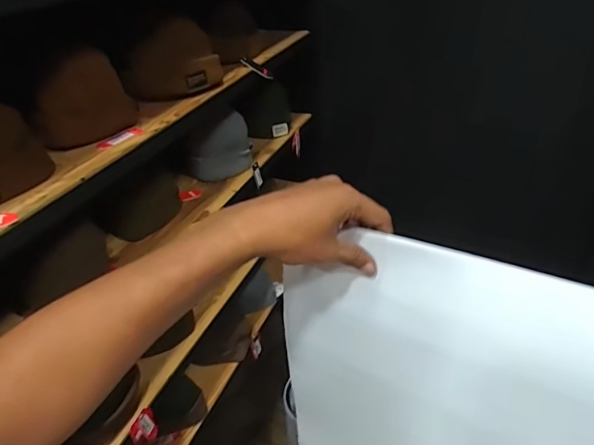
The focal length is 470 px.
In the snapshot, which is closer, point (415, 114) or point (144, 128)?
point (144, 128)

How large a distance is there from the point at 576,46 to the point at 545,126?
19.6 cm

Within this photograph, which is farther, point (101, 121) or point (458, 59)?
point (458, 59)

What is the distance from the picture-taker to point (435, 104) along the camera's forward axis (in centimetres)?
121.3

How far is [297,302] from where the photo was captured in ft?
1.686

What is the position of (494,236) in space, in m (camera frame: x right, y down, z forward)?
(0.546, 0.039, 1.281)

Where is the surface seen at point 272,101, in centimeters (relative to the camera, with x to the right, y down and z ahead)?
(-5.7, -28.5, 109.7)

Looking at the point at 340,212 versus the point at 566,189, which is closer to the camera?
the point at 340,212

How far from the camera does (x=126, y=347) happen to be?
0.336 m

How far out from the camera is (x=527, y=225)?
1.254m

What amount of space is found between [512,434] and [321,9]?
3.420ft

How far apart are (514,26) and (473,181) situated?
1.287 ft

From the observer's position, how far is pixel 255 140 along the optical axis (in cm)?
111.1

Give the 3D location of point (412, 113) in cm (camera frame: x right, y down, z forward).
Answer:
(30.6, -28.9, 123.0)

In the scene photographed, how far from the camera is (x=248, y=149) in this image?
1.027 m

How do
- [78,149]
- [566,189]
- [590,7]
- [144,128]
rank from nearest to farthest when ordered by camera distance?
[78,149], [144,128], [590,7], [566,189]

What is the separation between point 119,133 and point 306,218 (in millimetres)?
442

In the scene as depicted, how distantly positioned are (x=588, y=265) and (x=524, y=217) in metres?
0.193

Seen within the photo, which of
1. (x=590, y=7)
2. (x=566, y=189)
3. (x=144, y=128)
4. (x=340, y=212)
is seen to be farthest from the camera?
(x=566, y=189)

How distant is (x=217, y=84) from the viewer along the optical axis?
0.848 m

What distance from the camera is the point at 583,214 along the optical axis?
1.168 metres

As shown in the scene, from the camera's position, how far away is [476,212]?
1.270 metres

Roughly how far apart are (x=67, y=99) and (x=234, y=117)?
42.5cm
